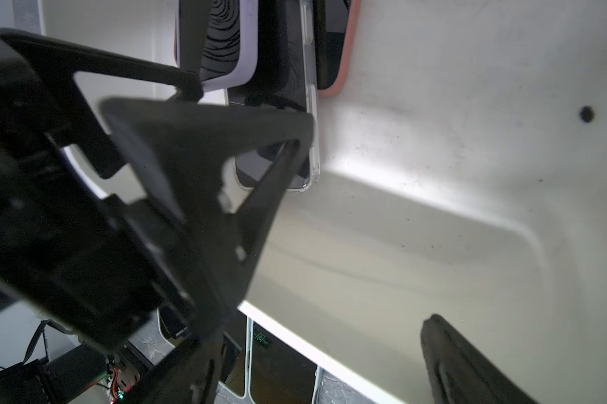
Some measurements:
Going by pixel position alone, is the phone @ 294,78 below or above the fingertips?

above

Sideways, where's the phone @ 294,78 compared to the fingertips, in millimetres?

21 mm left

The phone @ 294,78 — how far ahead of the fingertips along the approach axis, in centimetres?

10.8 cm

